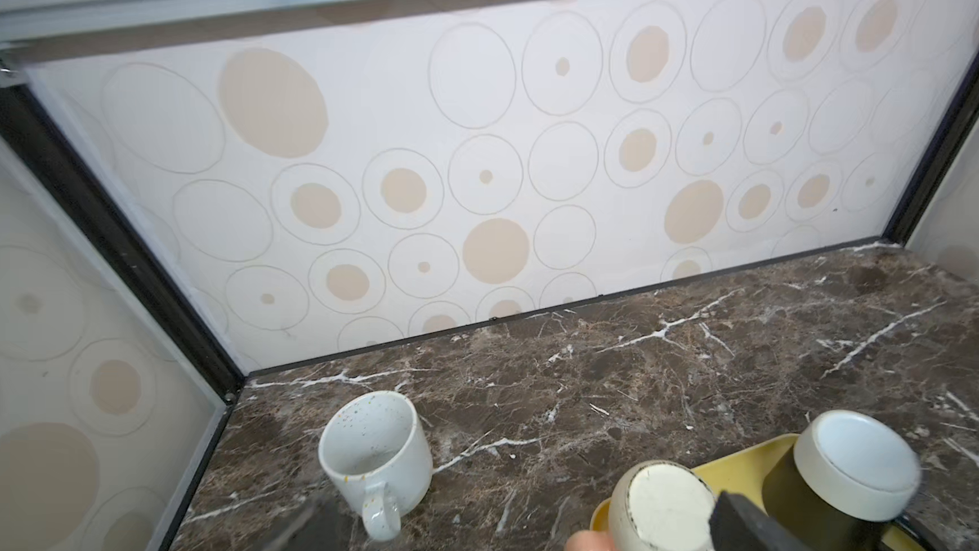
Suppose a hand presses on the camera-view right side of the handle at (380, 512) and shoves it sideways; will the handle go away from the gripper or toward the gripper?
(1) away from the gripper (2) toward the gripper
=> 1
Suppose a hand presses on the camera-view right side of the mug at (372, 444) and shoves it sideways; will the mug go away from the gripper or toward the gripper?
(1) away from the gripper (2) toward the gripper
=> 1
